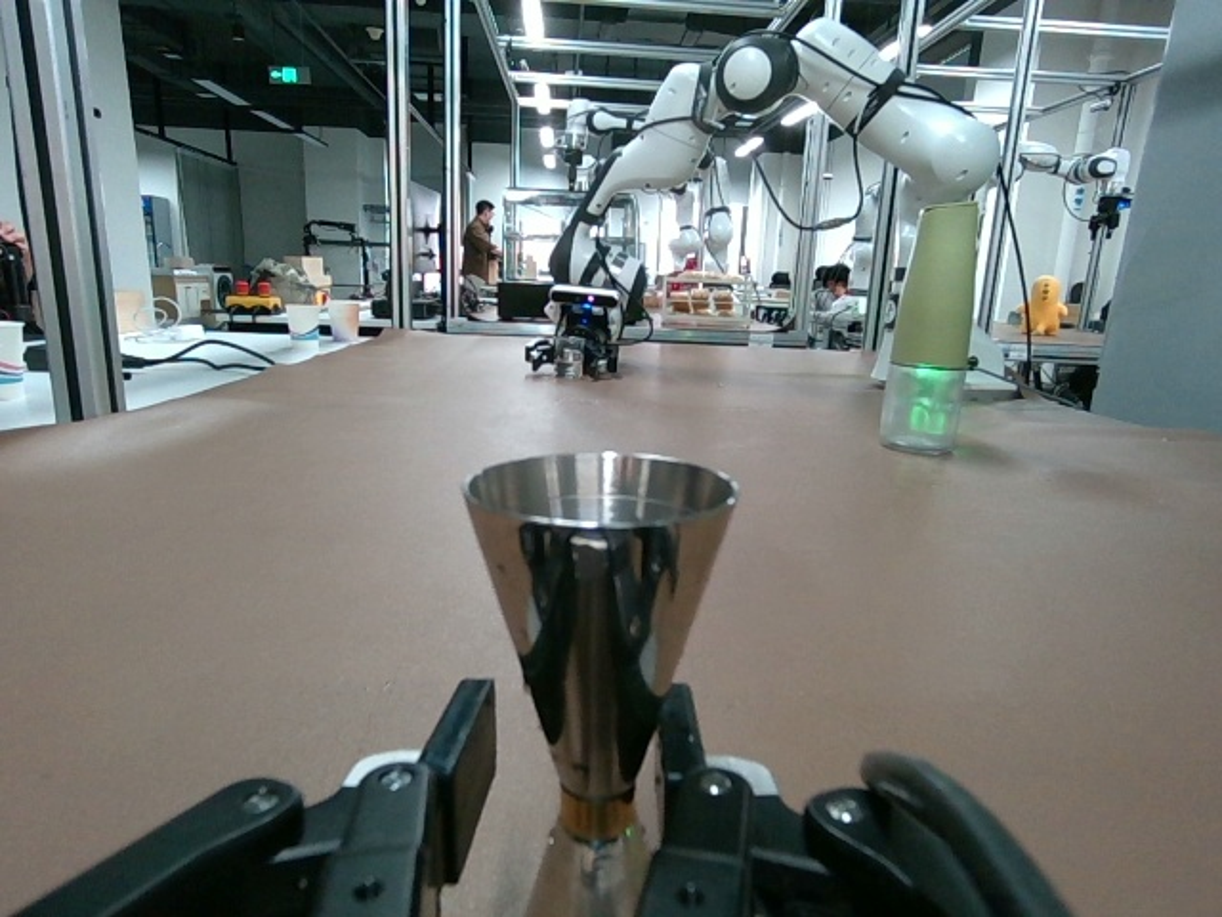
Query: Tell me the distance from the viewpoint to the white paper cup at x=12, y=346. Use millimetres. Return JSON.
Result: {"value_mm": 856}
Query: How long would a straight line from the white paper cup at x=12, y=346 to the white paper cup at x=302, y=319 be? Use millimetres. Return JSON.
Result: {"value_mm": 669}
